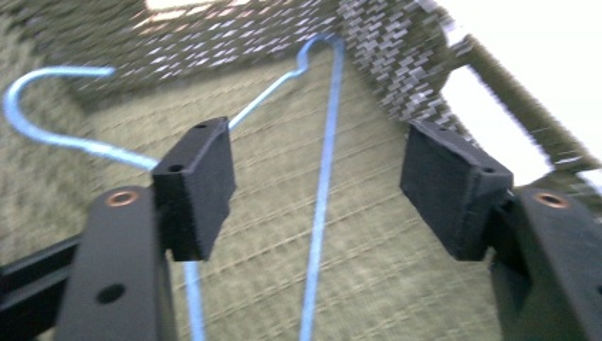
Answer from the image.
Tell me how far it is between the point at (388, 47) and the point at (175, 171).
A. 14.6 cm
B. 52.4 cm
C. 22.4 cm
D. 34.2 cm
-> C
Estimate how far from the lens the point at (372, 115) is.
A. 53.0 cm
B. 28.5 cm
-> B
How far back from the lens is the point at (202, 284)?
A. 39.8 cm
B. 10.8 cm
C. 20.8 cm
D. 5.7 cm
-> C
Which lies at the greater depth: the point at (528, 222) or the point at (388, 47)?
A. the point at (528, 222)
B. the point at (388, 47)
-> B
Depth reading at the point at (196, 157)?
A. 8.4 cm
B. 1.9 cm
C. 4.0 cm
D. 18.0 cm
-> A
